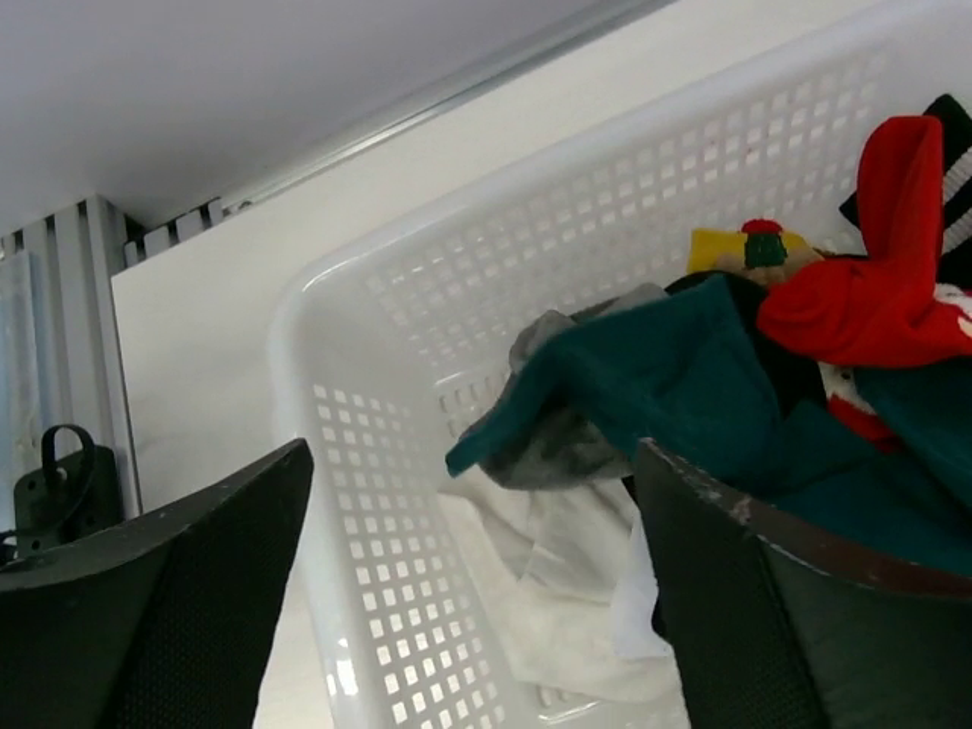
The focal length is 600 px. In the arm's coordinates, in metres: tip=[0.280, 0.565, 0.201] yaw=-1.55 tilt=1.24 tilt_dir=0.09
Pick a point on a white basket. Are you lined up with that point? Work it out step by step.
White basket: at (392, 334)
Spot straight below the gripper: (540, 518)
Error right in the image ≈ -0.070 m
Error up in the image ≈ 0.090 m
Image right, in the arm's axes = (cos(yaw), sin(yaw)) = (cos(-1.55), sin(-1.55)) = (0.021, -1.000)
Image up, in the arm's axes = (-sin(yaw), cos(yaw)) = (1.000, 0.021)
Move = error right · image right + error up · image up = -0.070 · (0.021, -1.000) + 0.090 · (1.000, 0.021) = (0.089, 0.072) m
Goal = tip + move = (0.280, 0.565) + (0.089, 0.072) = (0.369, 0.637) m
Length of the move = √(0.089² + 0.072²) = 0.114 m
Lined up (within 0.02 m)? 0.114 ≥ 0.02, so no
